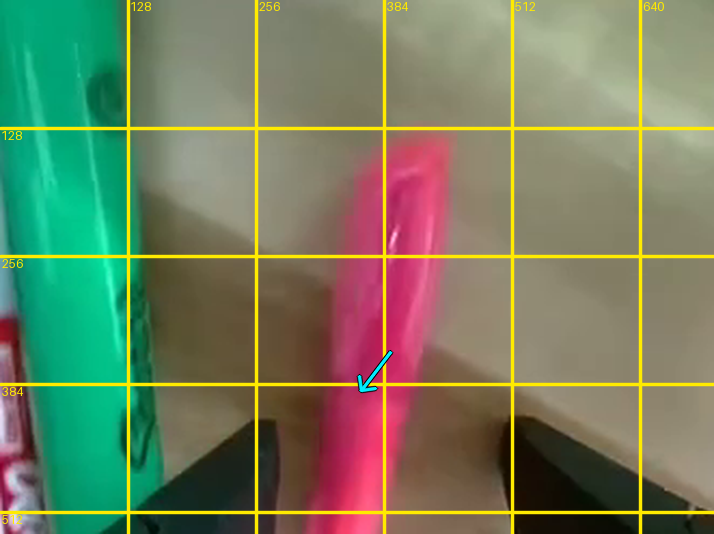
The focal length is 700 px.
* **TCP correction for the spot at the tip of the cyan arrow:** 0.2in left, 0.5in up
